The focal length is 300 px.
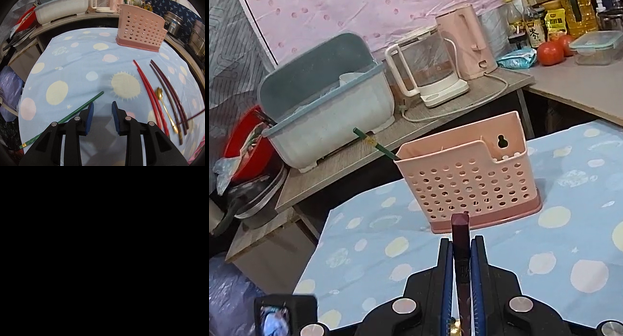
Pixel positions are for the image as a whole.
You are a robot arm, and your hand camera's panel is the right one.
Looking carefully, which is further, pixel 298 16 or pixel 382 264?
pixel 298 16

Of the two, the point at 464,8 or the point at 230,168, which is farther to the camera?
the point at 230,168

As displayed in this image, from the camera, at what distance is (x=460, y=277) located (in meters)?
0.118

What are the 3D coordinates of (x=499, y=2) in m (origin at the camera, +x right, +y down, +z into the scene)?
(0.316, -0.676, 1.041)

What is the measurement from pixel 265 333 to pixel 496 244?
1.056 ft

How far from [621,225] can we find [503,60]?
800mm

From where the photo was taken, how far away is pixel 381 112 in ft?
2.761

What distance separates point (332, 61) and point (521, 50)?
662mm

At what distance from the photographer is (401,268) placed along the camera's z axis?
0.448 metres

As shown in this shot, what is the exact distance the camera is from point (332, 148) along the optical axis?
86.0 cm

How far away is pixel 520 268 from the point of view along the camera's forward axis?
349mm

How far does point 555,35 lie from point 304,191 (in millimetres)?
977

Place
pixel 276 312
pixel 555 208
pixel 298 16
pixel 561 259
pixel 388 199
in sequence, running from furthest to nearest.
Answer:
pixel 298 16 > pixel 388 199 > pixel 555 208 > pixel 561 259 > pixel 276 312

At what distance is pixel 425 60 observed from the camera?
3.430 feet

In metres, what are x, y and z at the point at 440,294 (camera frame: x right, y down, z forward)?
(0.006, 0.038, 0.083)

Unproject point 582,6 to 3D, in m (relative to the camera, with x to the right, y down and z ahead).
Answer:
(0.530, -0.551, 0.772)

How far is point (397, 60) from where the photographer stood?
0.855m

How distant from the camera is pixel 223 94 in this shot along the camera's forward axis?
0.937 m

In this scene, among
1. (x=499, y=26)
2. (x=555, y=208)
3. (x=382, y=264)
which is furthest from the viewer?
(x=499, y=26)

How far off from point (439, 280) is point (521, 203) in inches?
14.25

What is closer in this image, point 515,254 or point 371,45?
point 515,254

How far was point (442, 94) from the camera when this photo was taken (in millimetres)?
839

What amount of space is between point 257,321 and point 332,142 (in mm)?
635
